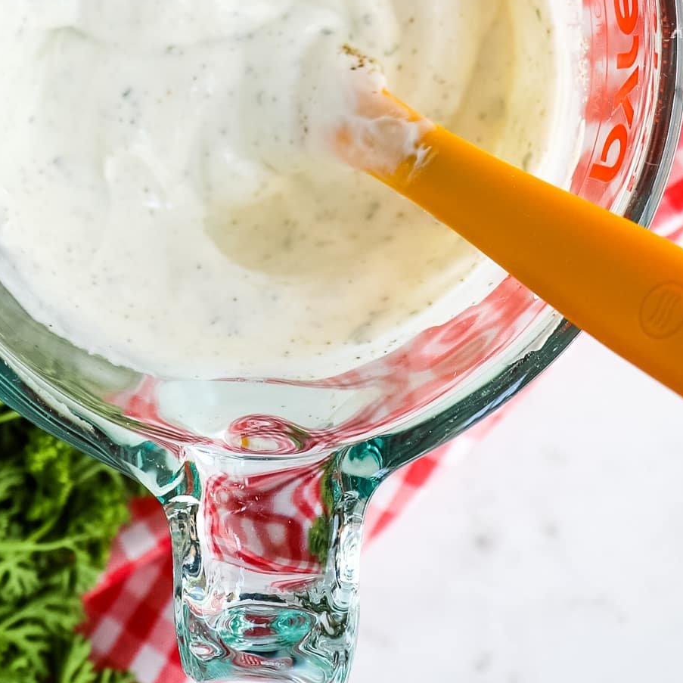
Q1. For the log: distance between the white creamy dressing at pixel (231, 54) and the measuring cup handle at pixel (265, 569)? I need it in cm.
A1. 8.3 centimeters

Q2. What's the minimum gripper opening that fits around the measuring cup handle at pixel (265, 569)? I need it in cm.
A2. 2.7 centimeters

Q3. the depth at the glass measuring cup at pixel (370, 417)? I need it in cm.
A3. 32.7 centimeters

